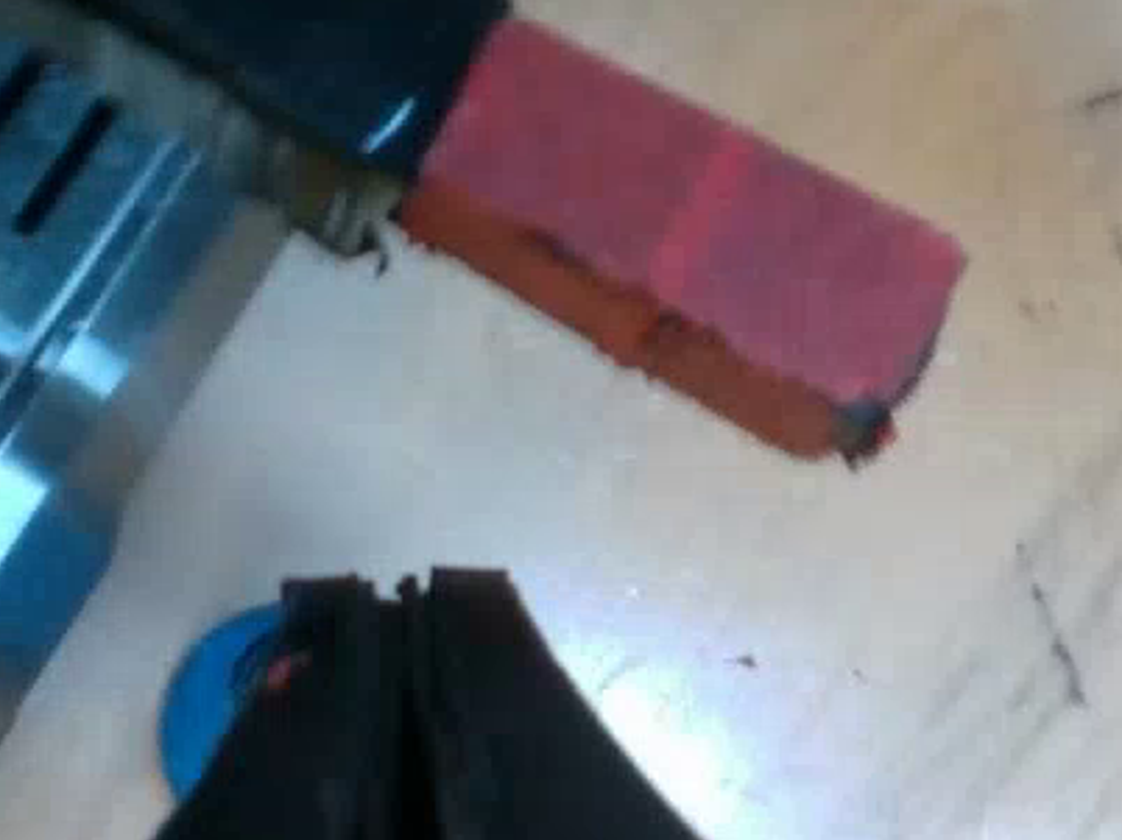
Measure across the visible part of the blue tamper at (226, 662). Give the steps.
Real size: about 3.5 cm
Edges: (161, 766), (264, 603)
Size in pixels = sqrt((264 - 161)^2 + (766 - 603)^2) = 193 px
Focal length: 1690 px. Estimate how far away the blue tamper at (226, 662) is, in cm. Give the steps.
Depth = focal length * real size / size in pixels = 1690 * 3.5 / 193 = 30.6 cm
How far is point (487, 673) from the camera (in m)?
0.099
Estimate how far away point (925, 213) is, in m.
0.361
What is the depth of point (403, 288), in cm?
34.9
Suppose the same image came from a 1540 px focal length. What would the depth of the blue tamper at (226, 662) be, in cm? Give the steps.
Depth = focal length * real size / size in pixels = 1540 * 3.5 / 193 = 27.9 cm
